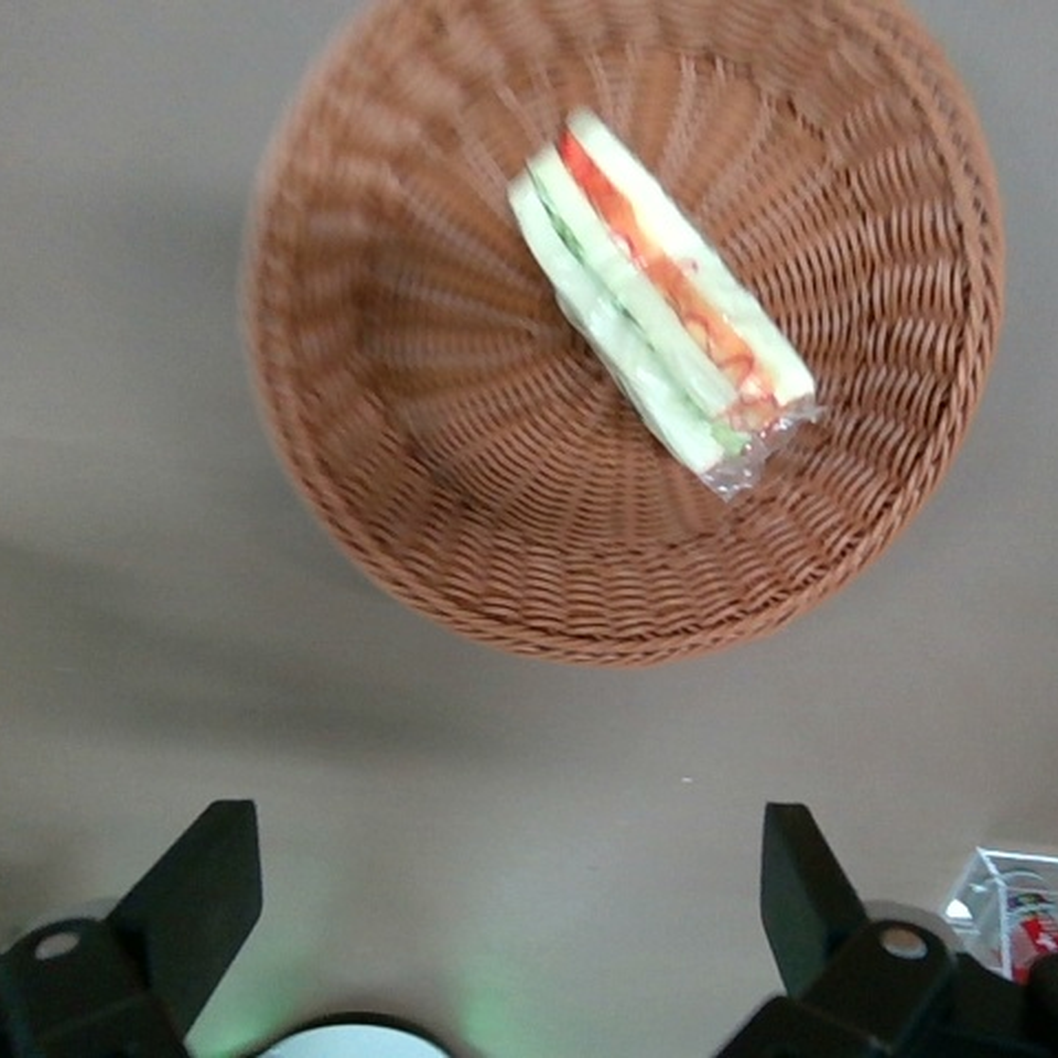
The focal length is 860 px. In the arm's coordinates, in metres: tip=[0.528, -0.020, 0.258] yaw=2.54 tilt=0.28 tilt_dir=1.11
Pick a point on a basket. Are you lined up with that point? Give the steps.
Basket: at (424, 508)
Where the gripper would land: (526, 424)
Offset right in the image ≈ -0.048 m
Offset up in the image ≈ -0.036 m
Image right, in the arm's axes = (cos(yaw), sin(yaw)) = (cos(2.54), sin(2.54)) = (-0.824, 0.566)
Image up, in the arm's axes = (-sin(yaw), cos(yaw)) = (-0.566, -0.824)
Move = offset right * image right + offset up * image up = -0.048 * (-0.824, 0.566) + (-0.036) * (-0.566, -0.824) = (0.060, 0.002) m
Goal = tip + move = (0.528, -0.020) + (0.060, 0.002) = (0.588, -0.018) m
Distance to move = sqrt(0.060^2 + 0.002^2) = 0.060 m
Lined up (within 0.02 m)? 0.060 >= 0.02, so no
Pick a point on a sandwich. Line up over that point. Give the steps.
Sandwich: at (657, 309)
Where the gripper would land: (526, 424)
Offset right in the image ≈ 0.046 m
Offset up in the image ≈ 0.064 m
Image right, in the arm's axes = (cos(yaw), sin(yaw)) = (cos(2.54), sin(2.54)) = (-0.824, 0.566)
Image up, in the arm's axes = (-sin(yaw), cos(yaw)) = (-0.566, -0.824)
Move = offset right * image right + offset up * image up = 0.046 * (-0.824, 0.566) + 0.064 * (-0.566, -0.824) = (-0.074, -0.027) m
Goal = tip + move = (0.528, -0.020) + (-0.074, -0.027) = (0.454, -0.047) m
Distance to move = sqrt((-0.074)^2 + (-0.027)^2) = 0.079 m
Already lined up (within 0.02 m)? 0.079 >= 0.02, so no
